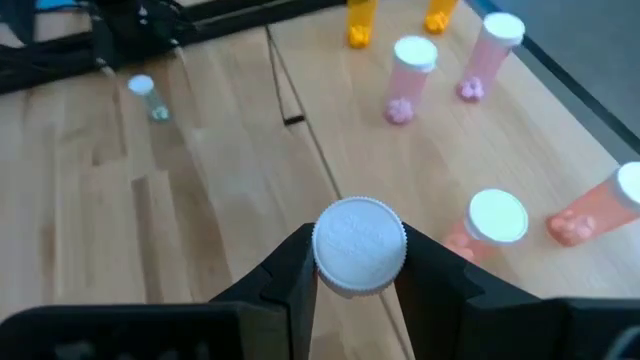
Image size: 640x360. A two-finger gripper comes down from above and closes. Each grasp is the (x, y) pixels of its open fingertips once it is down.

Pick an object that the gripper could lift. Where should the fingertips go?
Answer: [[440, 202], [508, 273]]

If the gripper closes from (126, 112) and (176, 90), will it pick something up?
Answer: Yes

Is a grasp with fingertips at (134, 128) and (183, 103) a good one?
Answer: No

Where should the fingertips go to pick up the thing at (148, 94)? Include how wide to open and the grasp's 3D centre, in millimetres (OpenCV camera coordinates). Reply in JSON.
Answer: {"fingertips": [[134, 109], [168, 92]], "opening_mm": 47, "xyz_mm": [-227, -103, 417]}

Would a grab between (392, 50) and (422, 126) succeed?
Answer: Yes

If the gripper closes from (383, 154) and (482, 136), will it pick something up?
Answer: No

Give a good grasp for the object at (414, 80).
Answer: [[372, 77], [440, 93]]

